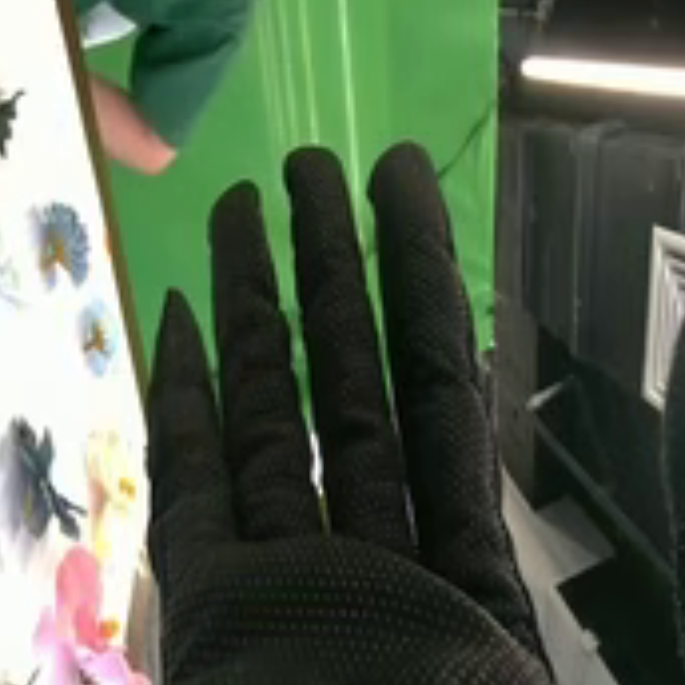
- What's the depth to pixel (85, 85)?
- Approximately 39.0 centimetres
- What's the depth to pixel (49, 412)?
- Approximately 24.7 centimetres
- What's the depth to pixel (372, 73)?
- Approximately 117.3 centimetres
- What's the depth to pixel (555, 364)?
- Approximately 206.4 centimetres
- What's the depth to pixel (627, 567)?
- Approximately 211.3 centimetres
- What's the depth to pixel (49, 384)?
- Approximately 25.2 centimetres
